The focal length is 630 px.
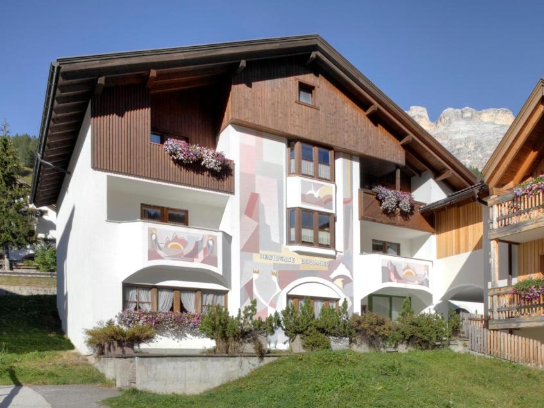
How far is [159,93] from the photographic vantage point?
80.4 feet

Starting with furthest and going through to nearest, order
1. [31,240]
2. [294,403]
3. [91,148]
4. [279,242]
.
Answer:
[31,240], [279,242], [91,148], [294,403]

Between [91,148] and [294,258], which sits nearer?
[91,148]

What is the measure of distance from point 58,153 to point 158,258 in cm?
709

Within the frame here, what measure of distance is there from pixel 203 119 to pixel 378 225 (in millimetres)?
9301

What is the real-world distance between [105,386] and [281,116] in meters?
12.9

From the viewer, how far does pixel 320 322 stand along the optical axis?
21.5m

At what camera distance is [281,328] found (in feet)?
76.1

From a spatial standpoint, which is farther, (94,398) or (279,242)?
(279,242)

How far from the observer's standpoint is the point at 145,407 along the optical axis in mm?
14120

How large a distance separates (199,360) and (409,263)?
43.2ft

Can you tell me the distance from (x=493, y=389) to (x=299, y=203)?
1226 centimetres

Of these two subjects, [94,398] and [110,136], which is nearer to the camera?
[94,398]

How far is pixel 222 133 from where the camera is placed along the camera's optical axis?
25.4 metres

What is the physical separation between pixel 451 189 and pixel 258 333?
49.4ft

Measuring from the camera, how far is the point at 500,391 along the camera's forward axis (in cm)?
1480

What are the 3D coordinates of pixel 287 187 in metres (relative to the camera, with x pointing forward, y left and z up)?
(25.77, -0.62, 0.67)

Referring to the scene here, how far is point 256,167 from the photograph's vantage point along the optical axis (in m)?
25.2

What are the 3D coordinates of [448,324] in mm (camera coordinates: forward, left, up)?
(22272, -6278, -4295)

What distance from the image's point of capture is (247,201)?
80.9 ft

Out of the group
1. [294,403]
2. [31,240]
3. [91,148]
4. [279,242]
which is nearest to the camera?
[294,403]

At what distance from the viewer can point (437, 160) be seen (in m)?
29.5

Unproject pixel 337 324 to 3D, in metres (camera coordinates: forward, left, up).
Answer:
(21.84, -2.27, -4.20)
